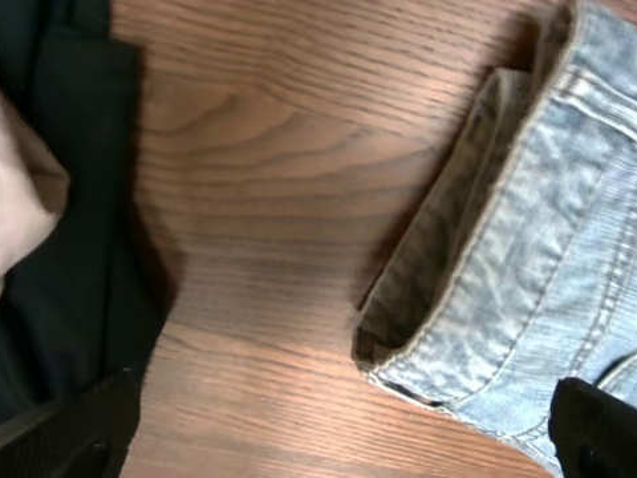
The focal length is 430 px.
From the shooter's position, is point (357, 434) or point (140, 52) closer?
point (140, 52)

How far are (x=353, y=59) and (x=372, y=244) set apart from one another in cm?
8.8

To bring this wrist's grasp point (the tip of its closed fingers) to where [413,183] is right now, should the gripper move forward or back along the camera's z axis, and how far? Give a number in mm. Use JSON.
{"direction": "forward", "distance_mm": 112}

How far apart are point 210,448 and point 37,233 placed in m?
0.161

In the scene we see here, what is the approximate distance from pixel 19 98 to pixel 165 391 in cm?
16.2

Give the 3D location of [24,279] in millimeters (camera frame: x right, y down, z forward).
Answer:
(-130, 18, 199)

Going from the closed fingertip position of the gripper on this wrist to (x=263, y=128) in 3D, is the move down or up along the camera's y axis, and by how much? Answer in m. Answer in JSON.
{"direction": "up", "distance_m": 0.085}

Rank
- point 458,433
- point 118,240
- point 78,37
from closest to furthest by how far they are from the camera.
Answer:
1. point 78,37
2. point 118,240
3. point 458,433

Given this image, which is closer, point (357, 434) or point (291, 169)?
point (291, 169)

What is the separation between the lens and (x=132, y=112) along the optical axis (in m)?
0.193

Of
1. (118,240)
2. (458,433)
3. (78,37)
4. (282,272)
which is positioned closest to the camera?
(78,37)

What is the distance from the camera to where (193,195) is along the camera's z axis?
213 mm

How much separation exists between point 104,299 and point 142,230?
0.038 meters

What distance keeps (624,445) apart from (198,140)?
0.627 ft

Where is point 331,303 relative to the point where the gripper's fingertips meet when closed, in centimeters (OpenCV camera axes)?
(0.1, 0.0, 13.4)

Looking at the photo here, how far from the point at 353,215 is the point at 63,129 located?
130mm

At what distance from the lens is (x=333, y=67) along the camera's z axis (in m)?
0.192

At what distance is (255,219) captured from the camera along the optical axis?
0.216 metres

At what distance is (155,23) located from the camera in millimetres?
190

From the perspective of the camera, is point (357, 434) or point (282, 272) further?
point (357, 434)

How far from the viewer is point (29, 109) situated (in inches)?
6.98

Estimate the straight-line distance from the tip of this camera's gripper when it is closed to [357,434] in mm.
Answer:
181

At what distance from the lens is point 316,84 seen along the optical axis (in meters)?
0.195

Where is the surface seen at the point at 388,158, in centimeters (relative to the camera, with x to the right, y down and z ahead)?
(3.3, -3.8, 20.4)

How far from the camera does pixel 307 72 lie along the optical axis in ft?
0.634

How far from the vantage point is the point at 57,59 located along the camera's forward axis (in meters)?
0.176

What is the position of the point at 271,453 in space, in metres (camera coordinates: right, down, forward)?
(-0.028, 0.130, 0.261)
